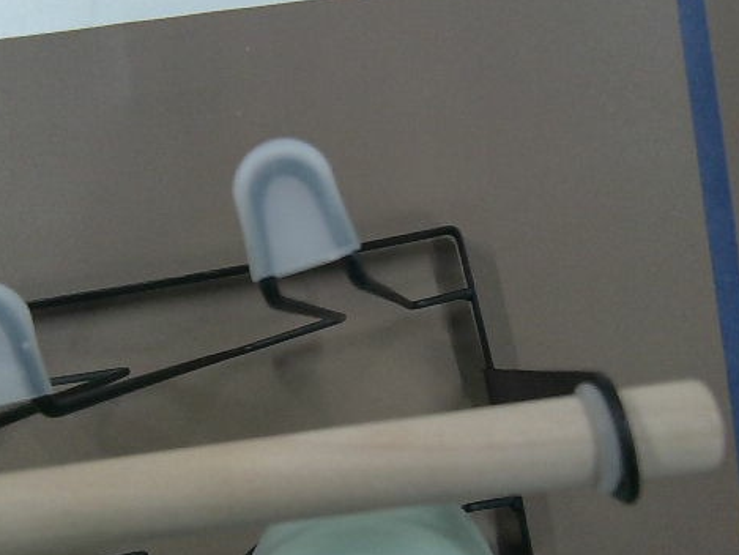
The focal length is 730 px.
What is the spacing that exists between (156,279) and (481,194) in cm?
13.7

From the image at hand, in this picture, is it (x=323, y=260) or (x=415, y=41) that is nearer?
(x=323, y=260)

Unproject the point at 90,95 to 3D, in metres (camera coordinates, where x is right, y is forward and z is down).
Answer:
(-0.120, 0.310, -0.078)

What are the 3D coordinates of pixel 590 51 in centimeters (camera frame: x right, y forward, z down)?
(8.8, 30.4, -9.0)

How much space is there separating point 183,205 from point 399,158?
0.091 meters

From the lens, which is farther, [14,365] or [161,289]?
[161,289]

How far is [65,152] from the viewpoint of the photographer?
30.7cm

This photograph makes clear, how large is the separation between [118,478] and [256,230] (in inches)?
2.01

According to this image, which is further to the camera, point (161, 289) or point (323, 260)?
point (161, 289)

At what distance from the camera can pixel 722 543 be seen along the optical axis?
278mm

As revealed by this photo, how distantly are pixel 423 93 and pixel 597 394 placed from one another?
0.214 meters

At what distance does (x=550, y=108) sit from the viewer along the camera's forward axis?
0.989ft

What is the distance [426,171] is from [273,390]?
0.108 metres

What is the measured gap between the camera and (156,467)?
113 millimetres

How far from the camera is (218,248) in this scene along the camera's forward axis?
0.983 feet

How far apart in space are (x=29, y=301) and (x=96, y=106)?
0.088 meters

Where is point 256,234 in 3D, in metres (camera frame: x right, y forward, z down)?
(-0.021, 0.137, -0.008)

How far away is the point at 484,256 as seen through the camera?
11.61 inches

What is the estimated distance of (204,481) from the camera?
111 millimetres

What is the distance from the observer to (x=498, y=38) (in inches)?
12.04

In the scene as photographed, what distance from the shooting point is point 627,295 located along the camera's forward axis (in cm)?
29.1
